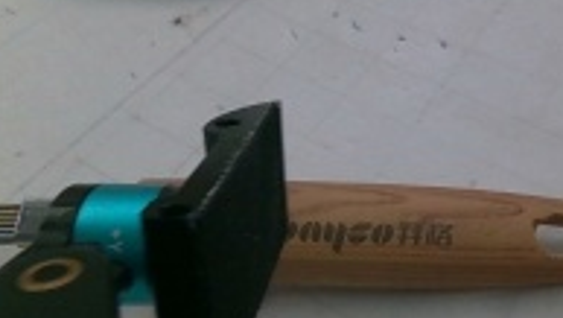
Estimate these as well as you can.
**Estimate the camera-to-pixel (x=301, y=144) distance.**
181mm

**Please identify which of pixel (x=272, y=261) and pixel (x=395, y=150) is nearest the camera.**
pixel (x=272, y=261)

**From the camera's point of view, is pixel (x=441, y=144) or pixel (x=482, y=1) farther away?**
pixel (x=482, y=1)

